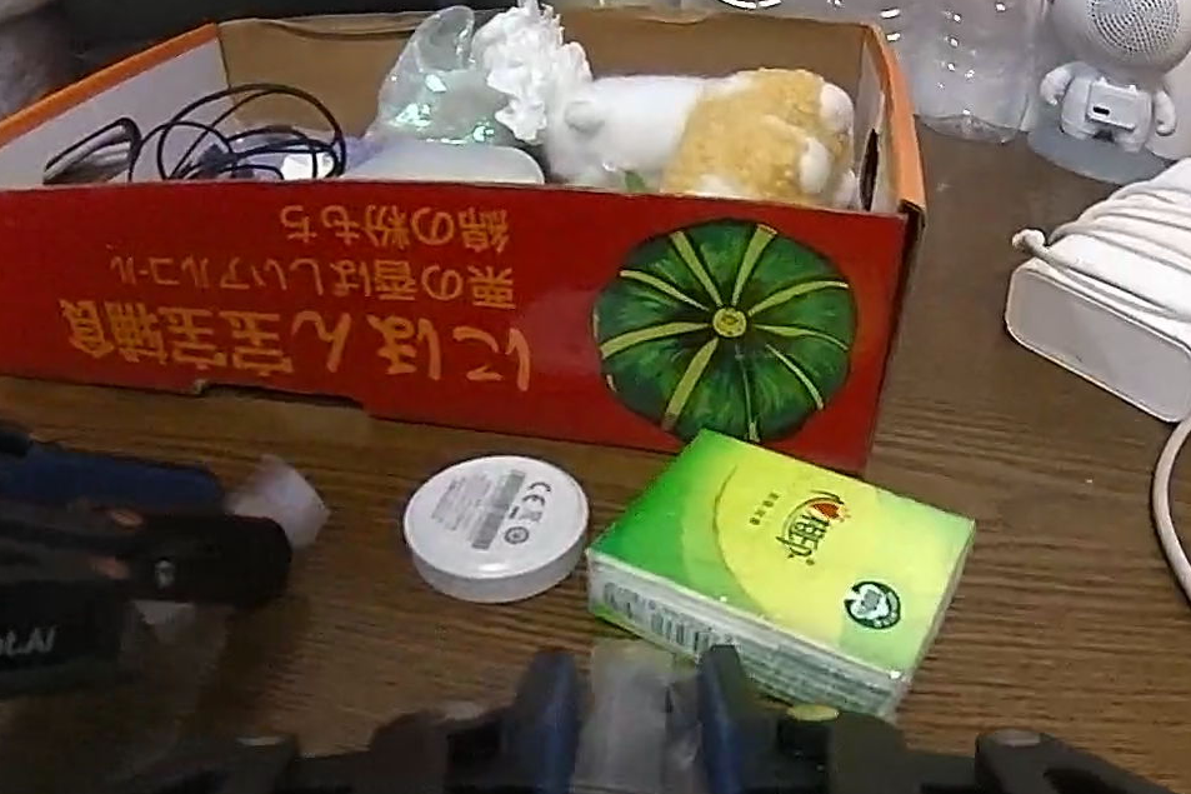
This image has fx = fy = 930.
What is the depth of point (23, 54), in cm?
46.7
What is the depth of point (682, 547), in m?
0.175
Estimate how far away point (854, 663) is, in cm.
15.1
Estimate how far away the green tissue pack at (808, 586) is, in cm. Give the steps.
Physical span ≈ 6.5 cm
Edges: (617, 518), (937, 632)
Apparent span = √((937 − 617)² + (632 − 518)²) = 340 px
Depth = focal length × physical span / apparent span = 930 × 6.5 / 340 = 17.8 cm
